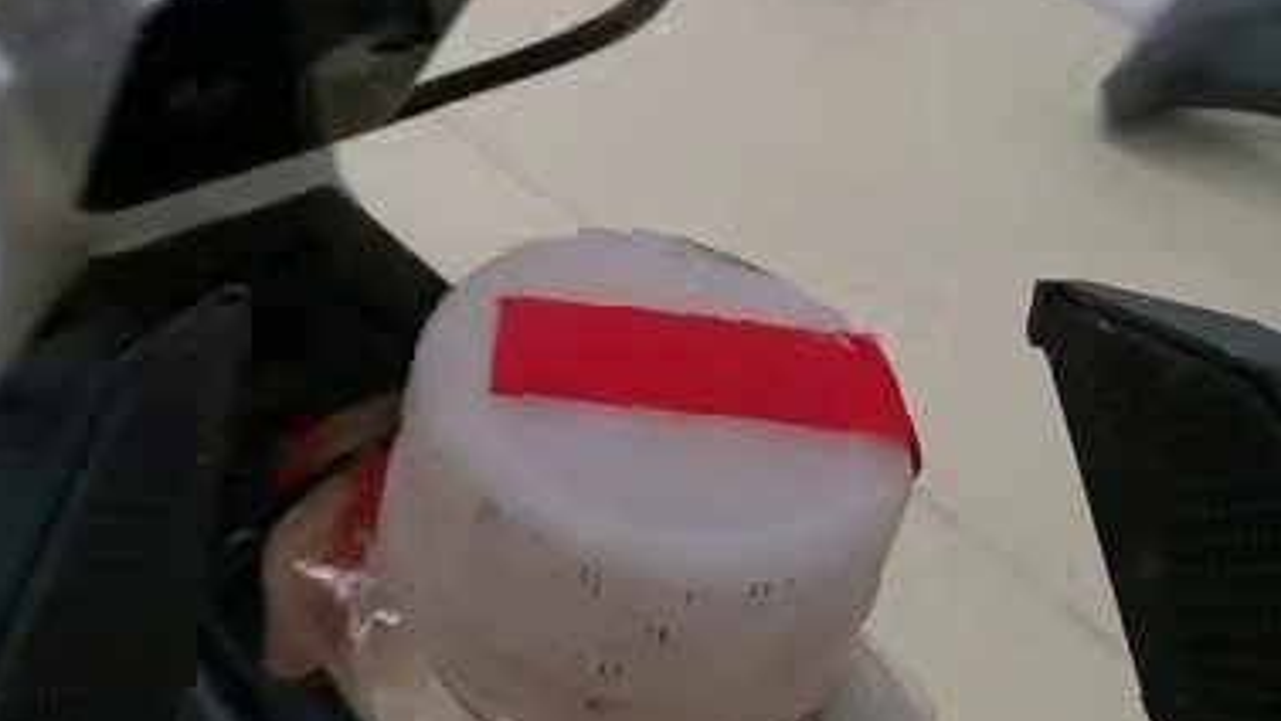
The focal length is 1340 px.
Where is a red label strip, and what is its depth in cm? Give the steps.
Pixel: (558, 348)
Endpoints: (493, 334), (902, 399)
Span in the image = sqrt((902 - 493)**2 + (399 - 334)**2) = 414 px
Physical span ~ 3.4 cm
Distance = focal length * physical span / span in the image = 1340 * 3.4 / 414 = 11.0 cm
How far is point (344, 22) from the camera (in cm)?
13.6
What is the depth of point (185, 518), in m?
0.086
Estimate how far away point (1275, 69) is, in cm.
53.3
